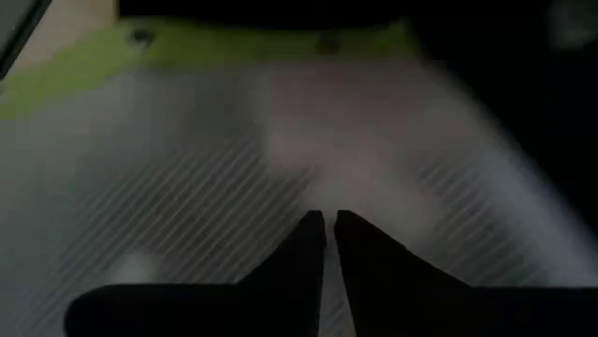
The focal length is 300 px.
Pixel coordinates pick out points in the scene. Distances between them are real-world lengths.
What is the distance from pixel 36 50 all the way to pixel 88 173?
140mm

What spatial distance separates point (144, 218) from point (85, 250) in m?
0.038

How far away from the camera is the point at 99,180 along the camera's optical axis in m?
0.186

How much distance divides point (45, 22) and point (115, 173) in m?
0.186

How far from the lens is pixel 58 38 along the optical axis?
9.73 inches

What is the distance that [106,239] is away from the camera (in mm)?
172

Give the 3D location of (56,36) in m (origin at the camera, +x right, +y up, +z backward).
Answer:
(-0.201, 0.109, -0.249)

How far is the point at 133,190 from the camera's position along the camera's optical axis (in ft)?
0.588

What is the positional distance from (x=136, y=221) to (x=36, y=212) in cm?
7.0

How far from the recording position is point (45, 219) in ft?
0.597

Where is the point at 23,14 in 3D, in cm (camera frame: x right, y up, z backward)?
(-24.5, 13.8, -26.9)

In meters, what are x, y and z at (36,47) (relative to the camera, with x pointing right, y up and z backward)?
(-0.215, 0.100, -0.246)

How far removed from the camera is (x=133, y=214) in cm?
17.4

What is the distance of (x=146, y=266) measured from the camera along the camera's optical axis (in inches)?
6.44

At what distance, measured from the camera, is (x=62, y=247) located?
0.174 m

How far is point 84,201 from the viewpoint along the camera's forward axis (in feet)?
0.599

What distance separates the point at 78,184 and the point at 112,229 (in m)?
0.041

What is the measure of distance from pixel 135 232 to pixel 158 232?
15 millimetres
